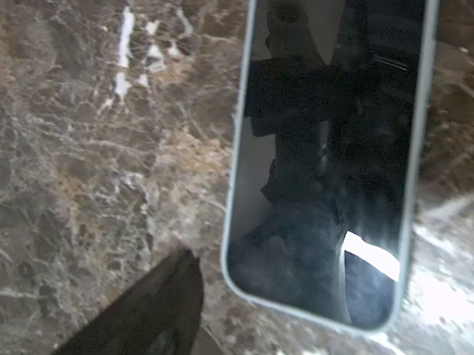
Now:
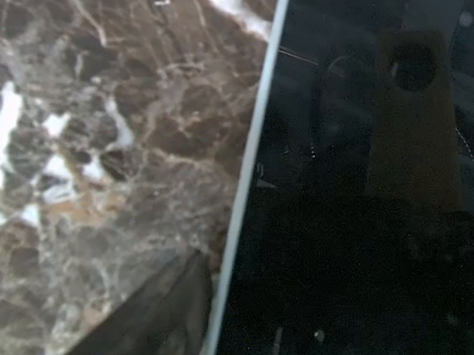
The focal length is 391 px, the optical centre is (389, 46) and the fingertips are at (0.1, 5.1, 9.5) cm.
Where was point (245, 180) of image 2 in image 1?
[247, 46]
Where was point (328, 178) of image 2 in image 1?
[297, 37]
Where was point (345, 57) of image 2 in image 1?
out of view
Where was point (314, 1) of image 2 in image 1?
out of view
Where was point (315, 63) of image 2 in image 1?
out of view
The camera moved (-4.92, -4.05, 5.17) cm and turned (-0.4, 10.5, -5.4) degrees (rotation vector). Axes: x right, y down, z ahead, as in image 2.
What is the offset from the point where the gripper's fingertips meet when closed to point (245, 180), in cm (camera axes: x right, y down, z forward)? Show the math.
Match in image 1: (247, 46)
Lens distortion: small
Corrected for the turn = (247, 46) rotated by (0.4, -10.5, 5.4) degrees = (160, 25)
Parallax in y = 25 − 180 = -155 px
Pixels from centre = 25 − 46 = -21 px
Depth = (focal length × move down − pixels from centre × move ahead) / parallax = (391 × (-4.05) − (-21) × 5.17) / (-155) = (-1583.55 − (-108.57)) / (-155) = -1474.98 / (-155) = 9.5 cm
Right of the camera ≈ -3.5 cm
Down from the camera ≈ 3.0 cm
Offset = (right, down, depth) − fingertips = (-3.5, 3.0, 9.5) − (0.1, 5.1, 9.5) = (-3.6, -2.1, 0.0) cm
Is that point where the fingertips would close? no
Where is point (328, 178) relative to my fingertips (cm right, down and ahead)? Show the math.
Match in image 1: (297, 37)
Lens distortion: small
Corrected for the turn = (297, 37) rotated by (0.4, -10.5, 5.4) degrees = (219, 21)
Parallax in y = 21 − 178 = -157 px
Pixels from centre = 21 − 46 = -25 px
Depth = (focal length × move down − pixels from centre × move ahead) / parallax = (391 × (-4.05) − (-25) × 5.17) / (-157) = (-1583.55 − (-129.25)) / (-157) = -1454.3 / (-157) = 9.3 cm
Right of the camera ≈ -1.4 cm
Down from the camera ≈ 2.9 cm
Offset = (right, down, depth) − fingertips = (-1.4, 2.9, 9.3) − (0.1, 5.1, 9.5) = (-1.5, -2.2, -0.2) cm
Is that point where the fingertips would close? no
